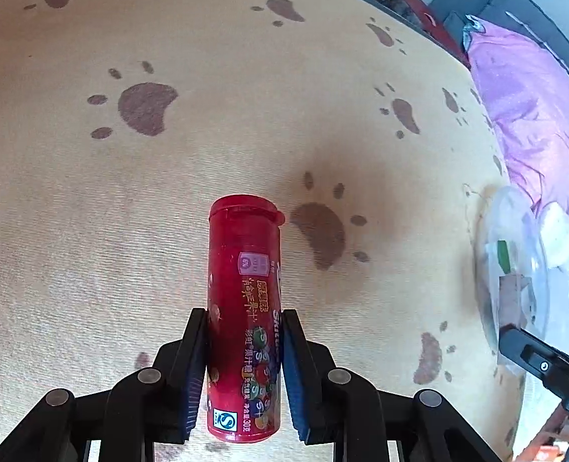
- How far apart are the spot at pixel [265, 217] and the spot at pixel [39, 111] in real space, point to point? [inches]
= 6.5
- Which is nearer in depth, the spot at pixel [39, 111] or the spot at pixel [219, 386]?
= spot at pixel [219, 386]
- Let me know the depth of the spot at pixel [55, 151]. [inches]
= 5.6
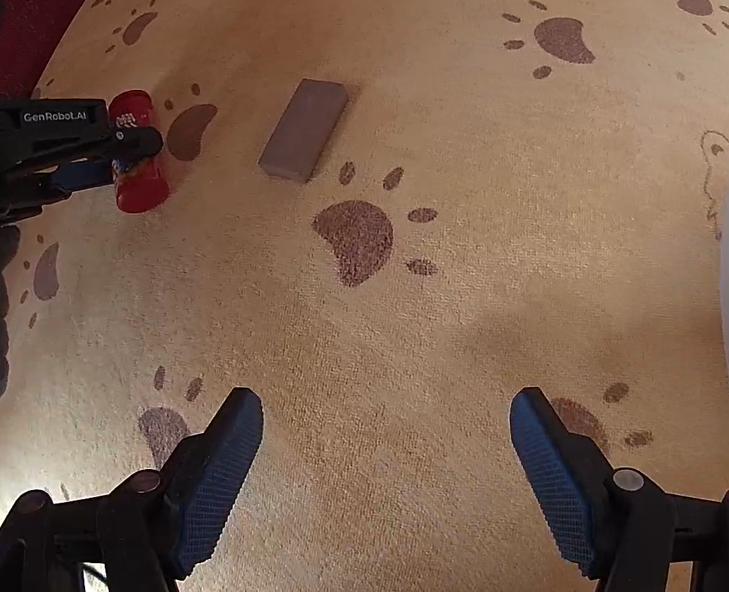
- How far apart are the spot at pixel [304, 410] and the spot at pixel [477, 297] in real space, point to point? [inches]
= 3.9
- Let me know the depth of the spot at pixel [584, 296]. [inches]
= 7.3
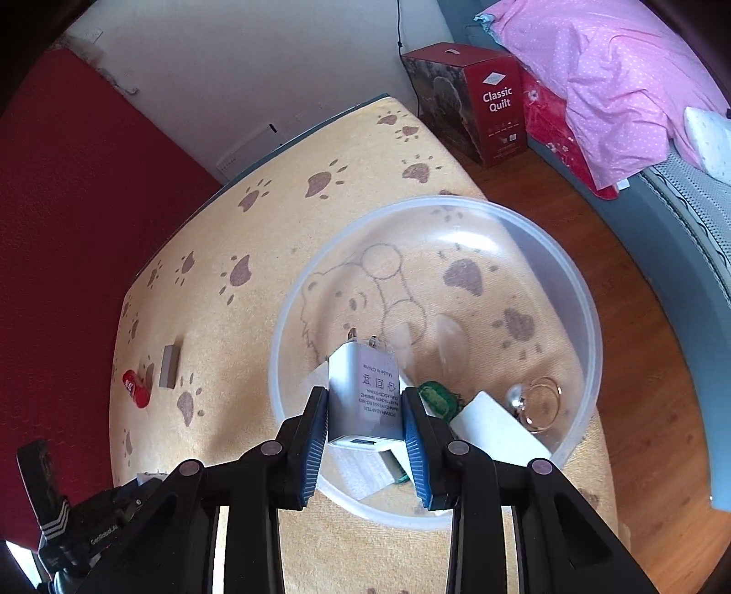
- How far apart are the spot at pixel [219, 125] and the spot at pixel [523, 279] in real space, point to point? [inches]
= 63.3
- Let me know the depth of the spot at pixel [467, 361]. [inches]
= 7.1
